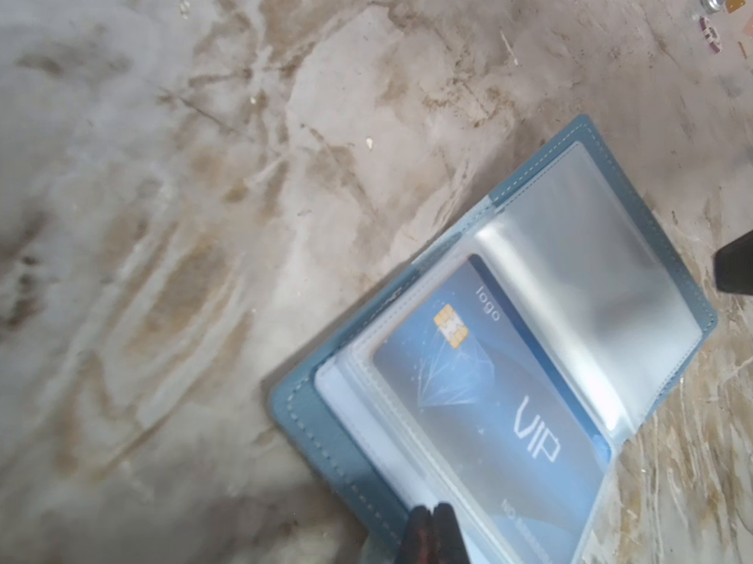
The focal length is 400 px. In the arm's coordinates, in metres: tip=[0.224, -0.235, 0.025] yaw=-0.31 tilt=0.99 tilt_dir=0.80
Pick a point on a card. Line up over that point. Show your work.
Card: at (490, 410)
Where the gripper would land: (407, 521)
Gap right in the image ~ 0.021 m
Gap up in the image ~ 0.026 m
Image right, in the arm's axes = (cos(yaw), sin(yaw)) = (cos(-0.31), sin(-0.31)) = (0.952, -0.305)
Image up, in the arm's axes = (-sin(yaw), cos(yaw)) = (0.305, 0.952)
Move = gap right * image right + gap up * image up = 0.021 * (0.952, -0.305) + 0.026 * (0.305, 0.952) = (0.028, 0.018) m
Target = tip + move = (0.224, -0.235) + (0.028, 0.018) = (0.252, -0.217) m
Distance to move = sqrt(0.028**2 + 0.018**2) = 0.033 m
Already lined up (within 0.02 m)? 0.033 >= 0.02, so no
